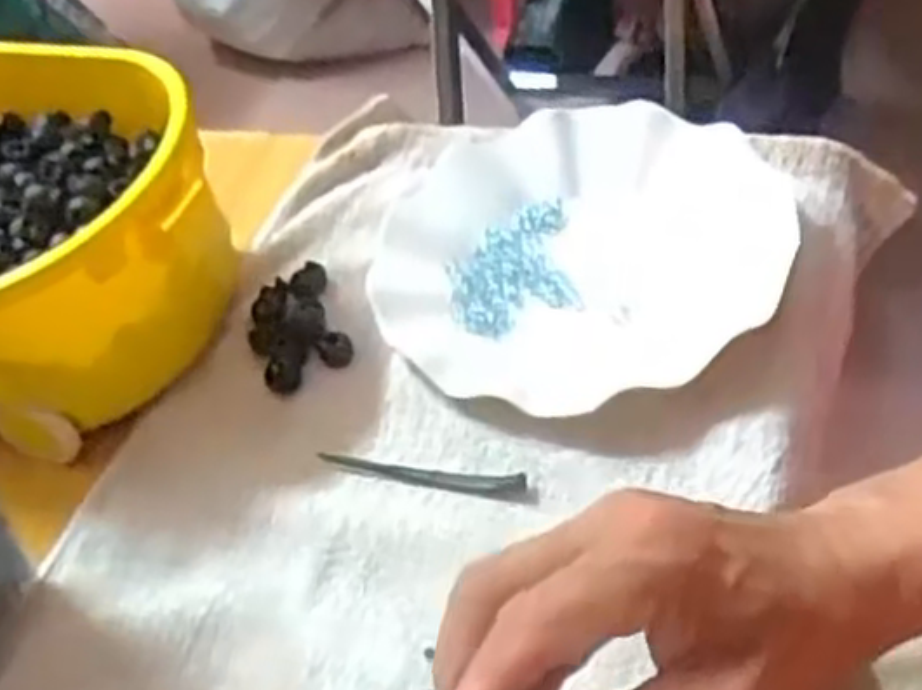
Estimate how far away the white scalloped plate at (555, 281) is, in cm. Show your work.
Endpoints: (370, 260), (795, 260)
True span ≈ 19.1 cm
Span in the image = 795 − 370 = 425 px
Focal length ≈ 1220 px
Depth = focal length × true span / span in the image = 1220 × 19.1 / 425 = 54.8 cm
